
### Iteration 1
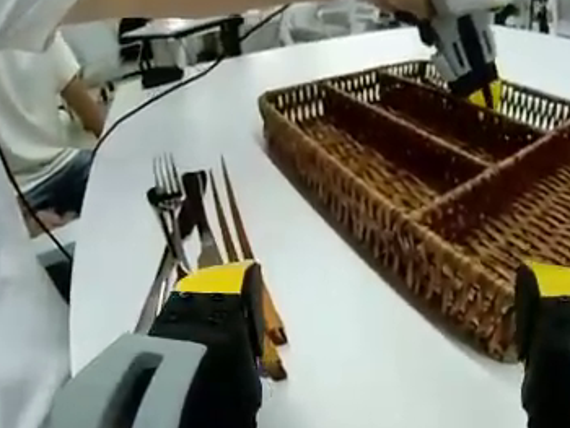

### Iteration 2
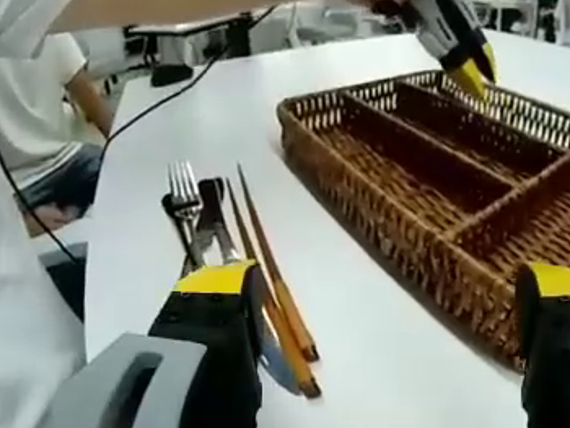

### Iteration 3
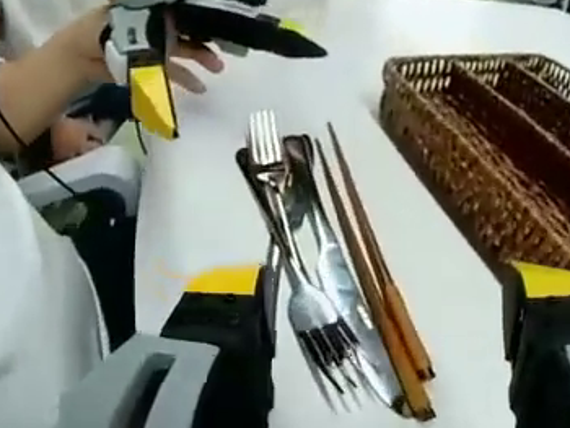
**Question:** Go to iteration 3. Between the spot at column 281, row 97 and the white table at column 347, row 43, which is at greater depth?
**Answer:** white table at column 347, row 43

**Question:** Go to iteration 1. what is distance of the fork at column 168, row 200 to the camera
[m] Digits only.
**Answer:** 0.312

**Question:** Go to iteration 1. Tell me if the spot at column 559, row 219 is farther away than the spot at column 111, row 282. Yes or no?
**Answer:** no

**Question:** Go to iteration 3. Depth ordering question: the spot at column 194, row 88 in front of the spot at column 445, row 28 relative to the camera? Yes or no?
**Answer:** yes

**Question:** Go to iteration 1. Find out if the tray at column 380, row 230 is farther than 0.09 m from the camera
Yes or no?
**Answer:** yes

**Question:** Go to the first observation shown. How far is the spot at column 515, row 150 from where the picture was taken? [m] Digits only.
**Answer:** 0.255

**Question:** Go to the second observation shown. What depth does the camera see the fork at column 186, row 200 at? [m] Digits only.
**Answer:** 0.317

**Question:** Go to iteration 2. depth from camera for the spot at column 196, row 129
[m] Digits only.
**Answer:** 0.469

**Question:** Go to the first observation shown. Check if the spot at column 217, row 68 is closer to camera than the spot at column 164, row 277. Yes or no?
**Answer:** no

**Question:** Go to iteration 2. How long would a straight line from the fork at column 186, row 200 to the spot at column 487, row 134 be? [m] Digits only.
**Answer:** 0.305

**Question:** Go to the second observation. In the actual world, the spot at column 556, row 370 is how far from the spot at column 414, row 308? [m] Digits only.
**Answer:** 0.141

